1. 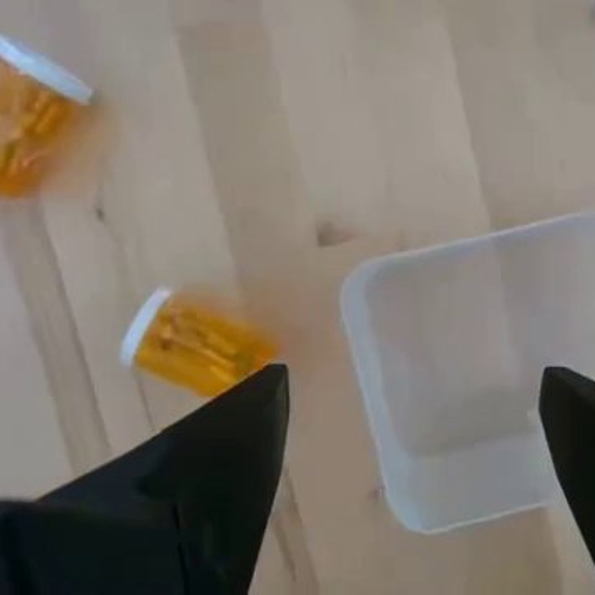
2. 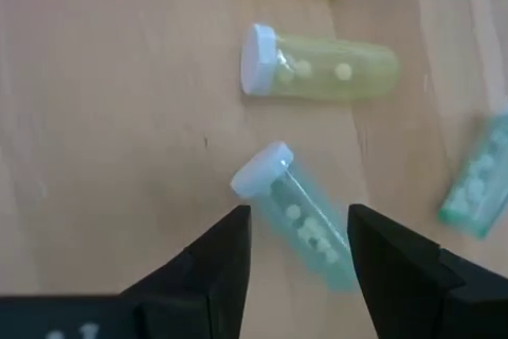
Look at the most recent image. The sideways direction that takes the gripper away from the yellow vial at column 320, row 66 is left.
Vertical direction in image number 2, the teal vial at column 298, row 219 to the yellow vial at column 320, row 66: up.
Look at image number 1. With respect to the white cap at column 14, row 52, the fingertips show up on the right side of the frame.
